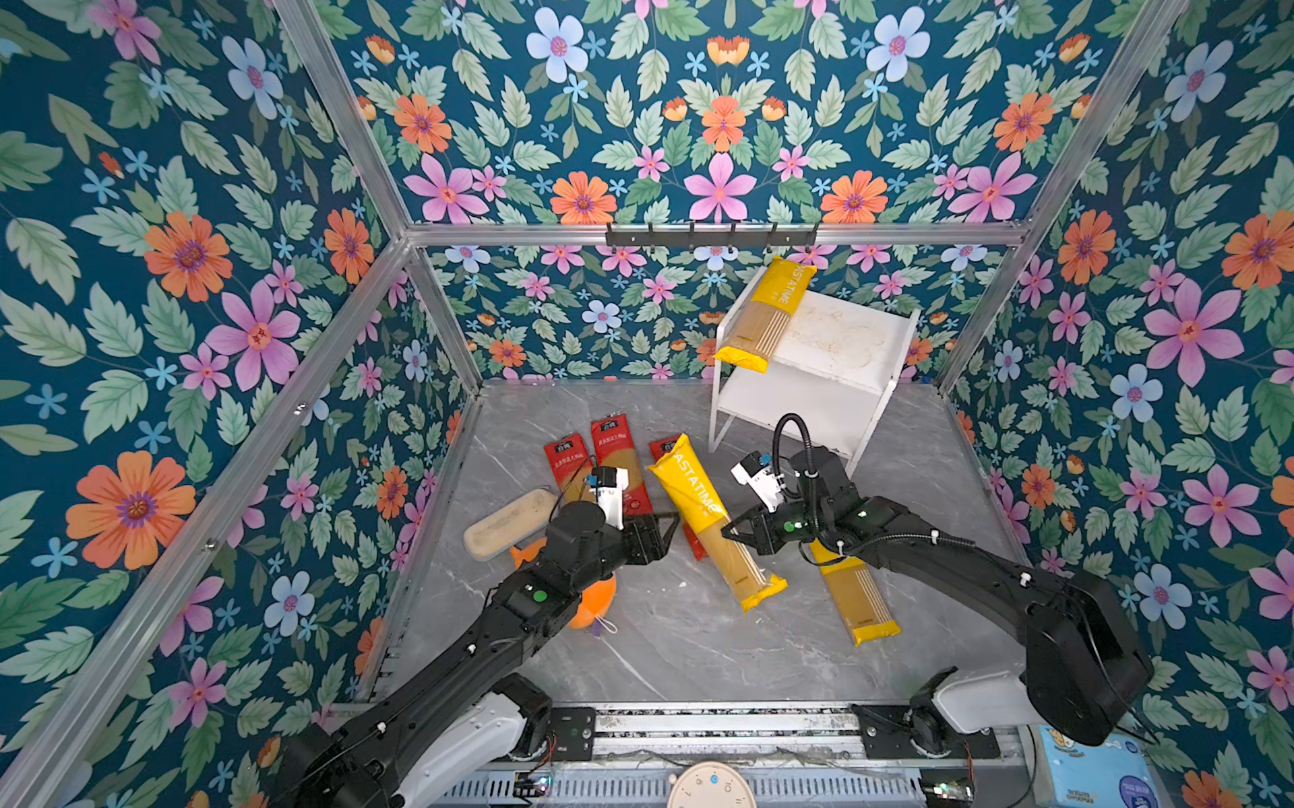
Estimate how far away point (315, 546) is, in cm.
76.7
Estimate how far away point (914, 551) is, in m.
0.56
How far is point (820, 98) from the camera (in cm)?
78.0
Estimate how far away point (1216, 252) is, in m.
0.63
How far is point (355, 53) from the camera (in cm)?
74.2
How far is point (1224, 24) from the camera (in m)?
0.62
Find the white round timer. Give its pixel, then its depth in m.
(705, 784), 0.695 m
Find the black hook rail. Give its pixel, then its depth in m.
(650, 239), 0.941 m
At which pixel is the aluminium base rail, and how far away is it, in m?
(637, 730), 0.773 m
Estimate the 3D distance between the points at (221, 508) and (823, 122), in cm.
99.4
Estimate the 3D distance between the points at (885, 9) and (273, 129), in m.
0.86
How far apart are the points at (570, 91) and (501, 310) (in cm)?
48.8
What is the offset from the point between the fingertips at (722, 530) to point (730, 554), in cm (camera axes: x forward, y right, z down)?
-0.7, 1.1, 3.8
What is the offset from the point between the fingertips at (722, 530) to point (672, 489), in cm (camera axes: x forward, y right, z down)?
3.1, -8.2, -6.3
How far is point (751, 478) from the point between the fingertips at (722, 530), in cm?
11.3
